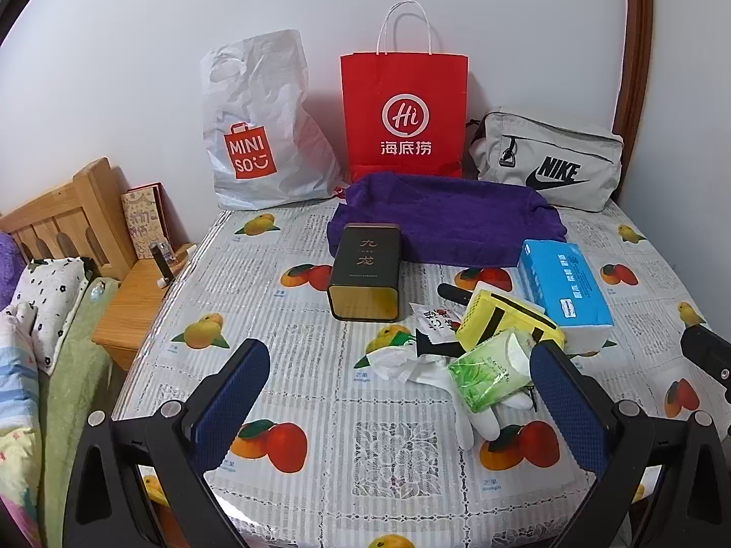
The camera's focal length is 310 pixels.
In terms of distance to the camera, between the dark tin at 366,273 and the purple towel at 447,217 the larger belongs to the purple towel.
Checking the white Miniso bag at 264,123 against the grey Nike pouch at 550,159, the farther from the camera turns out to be the grey Nike pouch.
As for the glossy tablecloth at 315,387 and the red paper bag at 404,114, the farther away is the red paper bag.
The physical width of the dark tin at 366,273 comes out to 7.7 centimeters.
